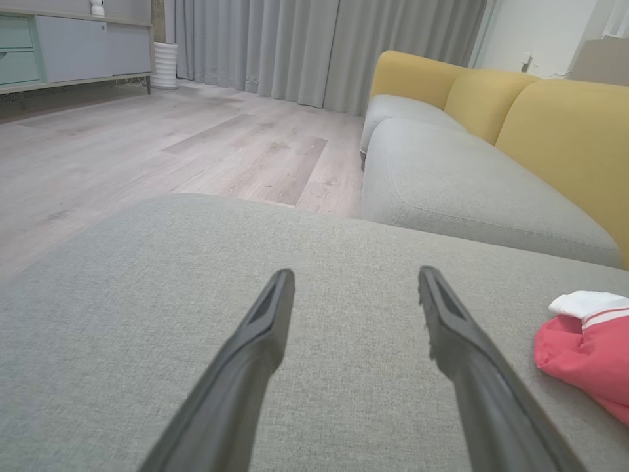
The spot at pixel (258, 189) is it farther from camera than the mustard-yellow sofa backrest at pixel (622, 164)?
Yes.
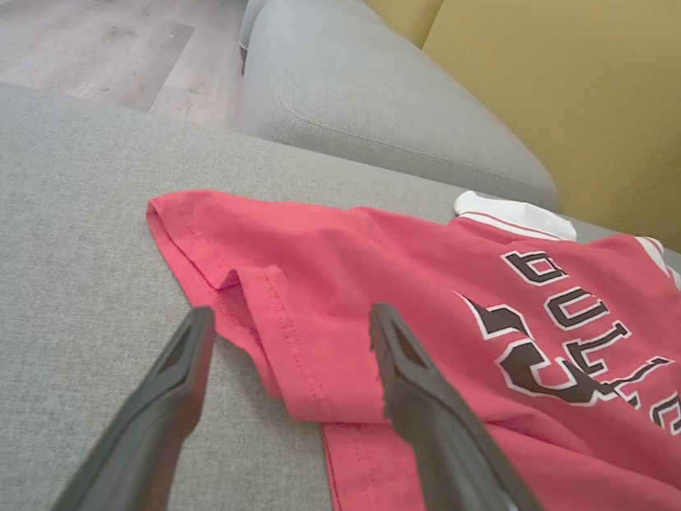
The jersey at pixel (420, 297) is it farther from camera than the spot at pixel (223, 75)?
No.
